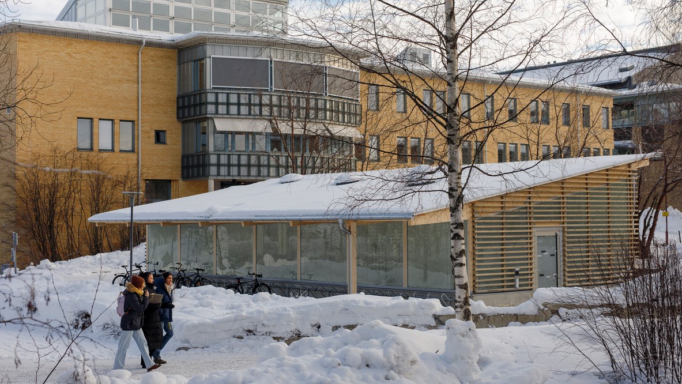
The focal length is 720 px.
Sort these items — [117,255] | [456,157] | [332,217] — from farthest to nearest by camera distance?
[117,255]
[332,217]
[456,157]

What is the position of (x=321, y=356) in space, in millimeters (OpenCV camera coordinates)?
(-223, 1871, 8226)

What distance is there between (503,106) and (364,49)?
7.29 feet

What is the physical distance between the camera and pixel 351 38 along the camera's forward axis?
10.5 m

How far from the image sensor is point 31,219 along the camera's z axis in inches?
1380

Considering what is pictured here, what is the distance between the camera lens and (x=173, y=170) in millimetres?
40583

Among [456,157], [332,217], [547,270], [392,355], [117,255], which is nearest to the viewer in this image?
[392,355]

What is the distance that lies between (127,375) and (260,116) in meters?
30.3

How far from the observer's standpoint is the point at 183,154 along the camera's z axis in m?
40.6

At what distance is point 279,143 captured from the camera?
3932cm

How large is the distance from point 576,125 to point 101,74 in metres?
28.4

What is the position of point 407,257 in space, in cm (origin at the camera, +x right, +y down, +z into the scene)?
(177, 174, 1929)

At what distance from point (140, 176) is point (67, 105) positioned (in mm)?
5226

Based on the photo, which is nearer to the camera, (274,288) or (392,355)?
(392,355)

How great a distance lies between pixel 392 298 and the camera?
15.5 m

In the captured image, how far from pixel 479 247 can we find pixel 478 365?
32.0ft

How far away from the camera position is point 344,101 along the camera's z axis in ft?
127

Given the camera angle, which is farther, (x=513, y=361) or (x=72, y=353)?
(x=513, y=361)

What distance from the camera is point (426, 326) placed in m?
14.7

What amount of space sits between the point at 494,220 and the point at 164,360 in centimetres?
960

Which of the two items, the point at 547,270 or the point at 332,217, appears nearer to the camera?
the point at 332,217

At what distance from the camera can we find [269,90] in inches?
1492

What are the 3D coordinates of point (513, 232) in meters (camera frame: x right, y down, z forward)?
(4.56, 1.06, 19.13)
